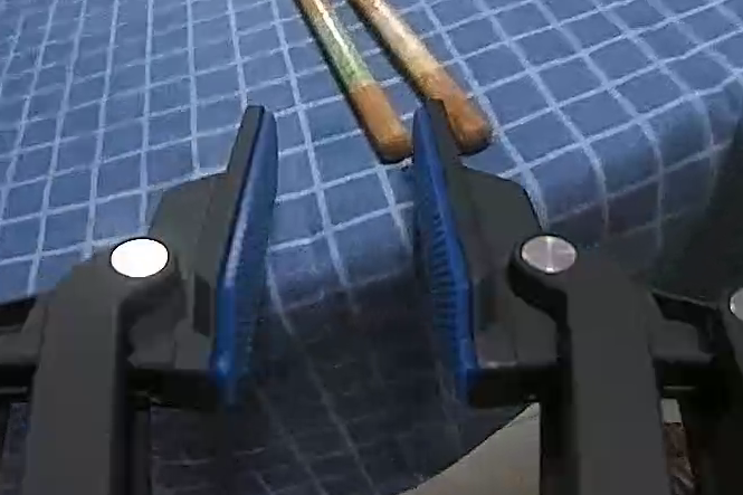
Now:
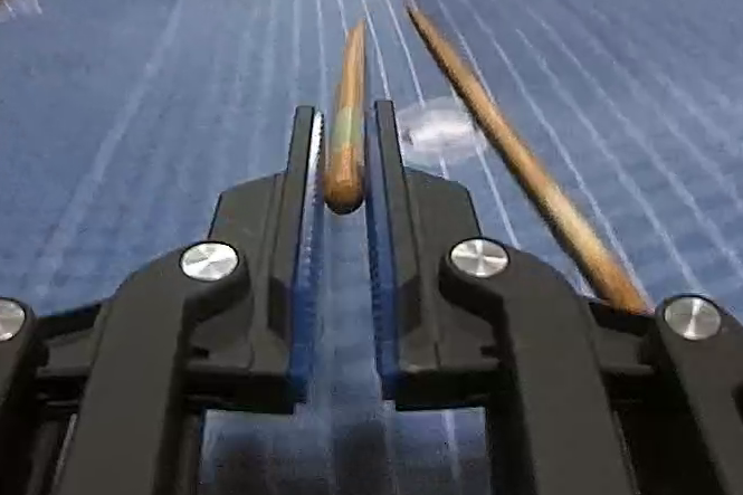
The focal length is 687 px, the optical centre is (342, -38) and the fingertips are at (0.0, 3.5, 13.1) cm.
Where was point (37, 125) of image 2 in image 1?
out of view
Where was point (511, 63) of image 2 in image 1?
out of view
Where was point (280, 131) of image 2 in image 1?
out of view
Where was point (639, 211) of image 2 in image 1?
[483, 24]
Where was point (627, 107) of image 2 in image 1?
out of view
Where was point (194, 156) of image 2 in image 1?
[24, 21]
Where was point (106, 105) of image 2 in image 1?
out of view
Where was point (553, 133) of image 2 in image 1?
out of view
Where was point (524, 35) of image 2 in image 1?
out of view
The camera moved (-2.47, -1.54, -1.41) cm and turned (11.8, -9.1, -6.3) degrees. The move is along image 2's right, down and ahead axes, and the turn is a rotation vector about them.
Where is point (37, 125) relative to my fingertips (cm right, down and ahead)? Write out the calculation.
Match in image 1: out of view, so can't triangulate
Depth by eye ≈ 29.3 cm
Right of the camera ≈ -14.3 cm
Down from the camera ≈ 7.7 cm
From the fingertips = (right, down, depth) − fingertips = (-14.3, 7.7, 29.3) − (0.0, 3.5, 13.1) = (-14.3, 4.2, 16.2) cm
Is that point where the fingertips would close? no
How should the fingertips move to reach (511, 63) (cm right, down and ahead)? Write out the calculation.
Match in image 1: out of view, so can't triangulate
Depth by eye ≈ 27.7 cm
Right of the camera ≈ 7.0 cm
Down from the camera ≈ 4.2 cm
From the fingertips = (right, down, depth) − fingertips = (7.0, 4.2, 27.7) − (0.0, 3.5, 13.1) = (7.0, 0.7, 14.6) cm
Is that point where the fingertips would close? no
